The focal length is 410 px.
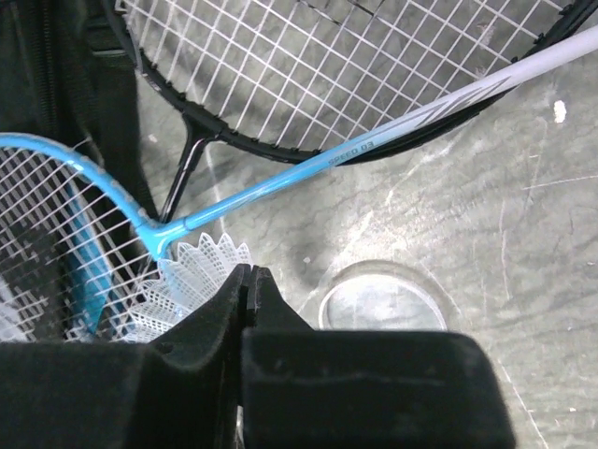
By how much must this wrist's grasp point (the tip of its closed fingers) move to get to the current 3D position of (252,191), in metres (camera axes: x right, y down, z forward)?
(-0.004, -0.033, 0.029)

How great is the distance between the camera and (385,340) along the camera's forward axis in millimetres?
35

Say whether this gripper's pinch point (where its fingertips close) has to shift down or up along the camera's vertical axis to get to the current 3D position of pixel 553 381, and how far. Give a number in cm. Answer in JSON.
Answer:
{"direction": "down", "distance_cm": 6.0}

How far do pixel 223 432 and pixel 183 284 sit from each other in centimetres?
12.5

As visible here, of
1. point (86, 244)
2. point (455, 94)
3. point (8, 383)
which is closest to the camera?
point (8, 383)

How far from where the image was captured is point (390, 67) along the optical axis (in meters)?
0.164

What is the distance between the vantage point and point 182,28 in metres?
0.182

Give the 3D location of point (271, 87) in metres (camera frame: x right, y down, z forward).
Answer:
(-0.013, -0.062, 0.182)

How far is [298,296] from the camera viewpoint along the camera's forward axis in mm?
234

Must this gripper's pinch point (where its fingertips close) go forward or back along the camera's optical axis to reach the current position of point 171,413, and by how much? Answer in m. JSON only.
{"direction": "back", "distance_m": 0.105}

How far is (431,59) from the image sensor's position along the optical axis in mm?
158

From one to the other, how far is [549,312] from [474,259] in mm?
42

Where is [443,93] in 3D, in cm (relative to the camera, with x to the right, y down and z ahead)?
(5.6, -5.2, 16.3)

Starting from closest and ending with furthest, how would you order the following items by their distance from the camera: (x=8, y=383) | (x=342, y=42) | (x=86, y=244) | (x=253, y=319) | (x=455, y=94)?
(x=8, y=383) → (x=253, y=319) → (x=455, y=94) → (x=342, y=42) → (x=86, y=244)

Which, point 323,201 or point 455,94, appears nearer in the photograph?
point 455,94

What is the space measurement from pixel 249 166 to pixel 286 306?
0.121 m

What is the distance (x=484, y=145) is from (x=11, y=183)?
0.254 metres

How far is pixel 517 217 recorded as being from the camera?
7.07 inches

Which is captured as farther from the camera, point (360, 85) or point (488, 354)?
point (488, 354)

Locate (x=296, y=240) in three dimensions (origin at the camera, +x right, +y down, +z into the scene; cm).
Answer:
(-0.2, 0.9, 22.0)

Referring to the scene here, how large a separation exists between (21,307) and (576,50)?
340 mm

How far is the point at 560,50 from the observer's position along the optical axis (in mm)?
131

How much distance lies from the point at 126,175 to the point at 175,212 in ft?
0.115

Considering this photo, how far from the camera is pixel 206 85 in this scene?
190mm

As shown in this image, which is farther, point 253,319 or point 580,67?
point 580,67

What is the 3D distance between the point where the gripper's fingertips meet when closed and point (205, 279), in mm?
42

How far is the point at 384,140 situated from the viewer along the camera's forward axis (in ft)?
0.515
